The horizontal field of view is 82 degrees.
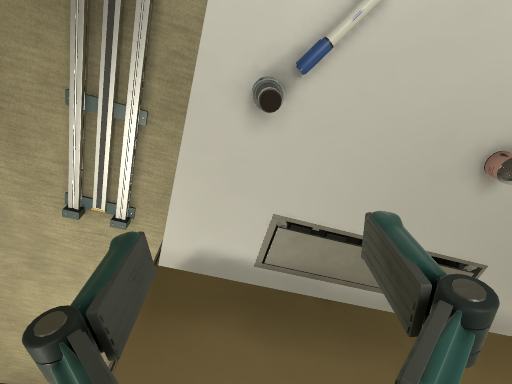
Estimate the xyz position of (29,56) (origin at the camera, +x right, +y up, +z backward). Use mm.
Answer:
(-803, 480, -1041)

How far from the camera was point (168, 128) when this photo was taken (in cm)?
117.0

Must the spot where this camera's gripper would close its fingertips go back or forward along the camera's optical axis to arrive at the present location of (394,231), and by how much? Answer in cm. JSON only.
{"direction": "back", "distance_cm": 2.2}

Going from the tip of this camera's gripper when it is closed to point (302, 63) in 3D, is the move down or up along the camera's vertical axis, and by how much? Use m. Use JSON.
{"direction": "up", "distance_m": 0.188}

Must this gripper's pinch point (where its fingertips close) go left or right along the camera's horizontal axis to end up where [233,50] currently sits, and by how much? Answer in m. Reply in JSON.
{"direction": "left", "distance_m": 0.029}

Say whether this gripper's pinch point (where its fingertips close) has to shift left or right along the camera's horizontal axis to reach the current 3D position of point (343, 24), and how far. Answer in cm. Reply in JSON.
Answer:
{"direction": "right", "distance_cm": 10.6}

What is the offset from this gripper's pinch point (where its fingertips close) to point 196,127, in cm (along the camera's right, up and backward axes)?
(-8.7, 11.7, -29.2)

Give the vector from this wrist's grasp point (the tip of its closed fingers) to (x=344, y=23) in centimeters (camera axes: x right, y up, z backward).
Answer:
(10.8, 22.8, -22.3)

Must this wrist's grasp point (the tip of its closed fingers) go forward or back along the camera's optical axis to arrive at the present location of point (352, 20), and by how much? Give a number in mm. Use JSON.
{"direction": "forward", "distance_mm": 221}

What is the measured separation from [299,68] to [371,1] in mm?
109

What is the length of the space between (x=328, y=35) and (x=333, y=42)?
0.011 metres

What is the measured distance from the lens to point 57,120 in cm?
114.4

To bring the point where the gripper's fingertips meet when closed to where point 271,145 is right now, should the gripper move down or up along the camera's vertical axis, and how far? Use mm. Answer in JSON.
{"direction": "up", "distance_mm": 93}

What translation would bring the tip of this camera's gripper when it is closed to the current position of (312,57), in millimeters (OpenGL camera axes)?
(71, 194, -238)

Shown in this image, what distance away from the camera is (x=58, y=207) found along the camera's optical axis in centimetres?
131.7

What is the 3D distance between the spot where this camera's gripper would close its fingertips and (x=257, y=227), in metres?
0.375

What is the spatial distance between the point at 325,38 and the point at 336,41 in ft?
0.047

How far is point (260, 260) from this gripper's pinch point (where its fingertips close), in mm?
417

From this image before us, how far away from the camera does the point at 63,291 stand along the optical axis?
1.543 metres

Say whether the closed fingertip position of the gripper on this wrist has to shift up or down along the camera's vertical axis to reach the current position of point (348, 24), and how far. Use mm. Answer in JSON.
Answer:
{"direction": "up", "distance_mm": 227}
